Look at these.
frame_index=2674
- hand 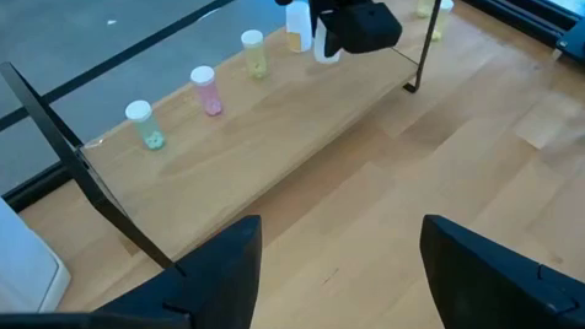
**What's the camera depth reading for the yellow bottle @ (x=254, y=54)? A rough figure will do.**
50 cm.

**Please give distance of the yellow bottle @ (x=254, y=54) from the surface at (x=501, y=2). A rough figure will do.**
45 cm.

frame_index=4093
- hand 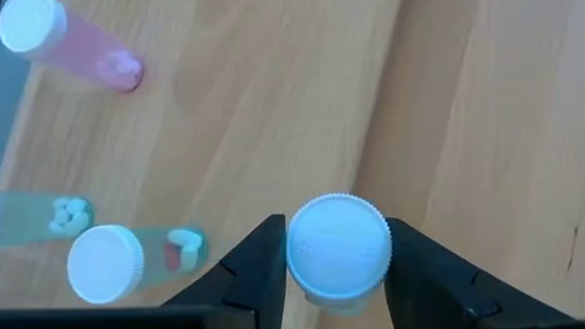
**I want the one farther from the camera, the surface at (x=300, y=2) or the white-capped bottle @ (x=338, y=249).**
The surface at (x=300, y=2).

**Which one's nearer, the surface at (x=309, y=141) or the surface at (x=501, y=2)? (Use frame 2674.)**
The surface at (x=309, y=141).

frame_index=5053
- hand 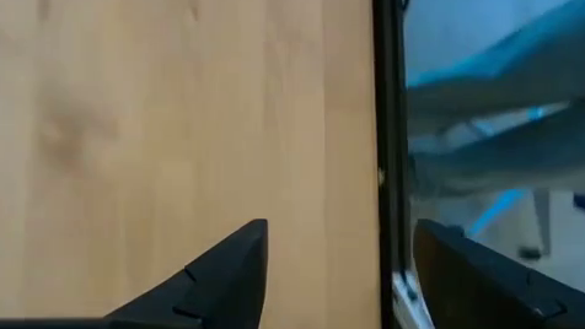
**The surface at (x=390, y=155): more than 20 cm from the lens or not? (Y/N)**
Y.

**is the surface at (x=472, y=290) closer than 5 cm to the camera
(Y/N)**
N.

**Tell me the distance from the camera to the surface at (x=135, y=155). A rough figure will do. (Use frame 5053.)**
25 cm.

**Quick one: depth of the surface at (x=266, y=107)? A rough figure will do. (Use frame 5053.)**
29 cm.

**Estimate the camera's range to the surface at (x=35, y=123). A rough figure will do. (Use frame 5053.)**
23 cm.

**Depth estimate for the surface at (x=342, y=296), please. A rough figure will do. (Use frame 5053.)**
30 cm.

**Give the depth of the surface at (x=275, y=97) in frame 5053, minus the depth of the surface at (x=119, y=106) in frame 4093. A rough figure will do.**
8 cm.

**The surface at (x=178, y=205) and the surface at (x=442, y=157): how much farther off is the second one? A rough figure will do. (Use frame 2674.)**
7 cm.

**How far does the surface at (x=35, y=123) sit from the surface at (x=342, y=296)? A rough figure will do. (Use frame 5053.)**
23 cm.

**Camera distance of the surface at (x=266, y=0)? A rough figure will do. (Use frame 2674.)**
213 cm.

